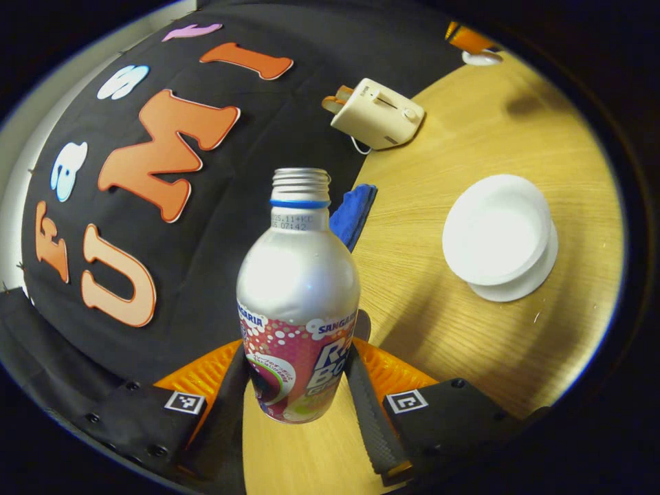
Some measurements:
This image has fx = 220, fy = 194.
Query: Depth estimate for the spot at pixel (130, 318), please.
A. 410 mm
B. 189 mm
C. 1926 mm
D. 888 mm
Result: A
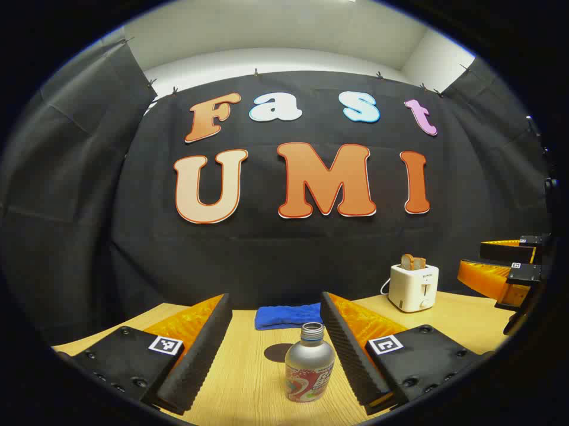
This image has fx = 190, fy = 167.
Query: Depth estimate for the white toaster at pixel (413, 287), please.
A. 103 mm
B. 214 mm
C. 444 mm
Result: C
